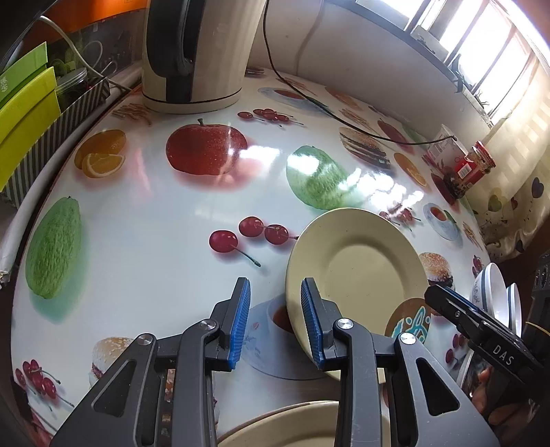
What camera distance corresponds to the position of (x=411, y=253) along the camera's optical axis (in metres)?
0.177

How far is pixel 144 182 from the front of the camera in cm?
15.5

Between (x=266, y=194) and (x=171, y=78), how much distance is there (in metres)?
0.168

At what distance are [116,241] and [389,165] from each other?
0.353 meters

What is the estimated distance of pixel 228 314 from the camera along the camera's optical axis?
0.088 metres

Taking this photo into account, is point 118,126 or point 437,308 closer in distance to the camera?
point 437,308

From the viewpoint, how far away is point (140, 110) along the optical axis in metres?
0.196

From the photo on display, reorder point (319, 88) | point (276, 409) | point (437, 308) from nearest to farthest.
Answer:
point (276, 409) < point (437, 308) < point (319, 88)

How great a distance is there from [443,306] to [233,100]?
32.6cm

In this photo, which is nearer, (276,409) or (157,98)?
(276,409)

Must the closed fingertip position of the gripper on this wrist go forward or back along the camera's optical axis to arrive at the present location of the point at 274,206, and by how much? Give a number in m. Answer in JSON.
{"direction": "forward", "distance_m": 0.049}

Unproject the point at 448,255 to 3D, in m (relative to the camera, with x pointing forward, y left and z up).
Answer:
(0.230, -0.258, -0.037)

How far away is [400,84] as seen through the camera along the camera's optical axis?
0.346 m

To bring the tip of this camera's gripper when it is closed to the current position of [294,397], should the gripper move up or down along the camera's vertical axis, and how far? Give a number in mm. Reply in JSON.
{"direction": "down", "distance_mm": 80}

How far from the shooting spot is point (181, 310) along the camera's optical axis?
0.122 m

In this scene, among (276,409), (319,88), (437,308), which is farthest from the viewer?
(319,88)

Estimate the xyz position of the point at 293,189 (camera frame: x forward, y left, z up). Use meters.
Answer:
(0.195, -0.019, 0.038)

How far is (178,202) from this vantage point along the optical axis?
6.14 inches

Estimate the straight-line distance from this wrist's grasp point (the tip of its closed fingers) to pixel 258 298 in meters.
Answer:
0.019

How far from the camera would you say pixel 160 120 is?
0.639 feet

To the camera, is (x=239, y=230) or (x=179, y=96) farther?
(x=179, y=96)

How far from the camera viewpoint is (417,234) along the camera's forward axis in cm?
22.4

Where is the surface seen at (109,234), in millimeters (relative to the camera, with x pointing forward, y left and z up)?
(126, 126, -3)

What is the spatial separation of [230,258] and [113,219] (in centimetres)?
10.2

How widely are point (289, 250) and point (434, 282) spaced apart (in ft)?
0.631

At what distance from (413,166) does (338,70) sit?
0.866 feet

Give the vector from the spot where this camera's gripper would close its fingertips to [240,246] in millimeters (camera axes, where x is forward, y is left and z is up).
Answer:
(24, 24, 23)
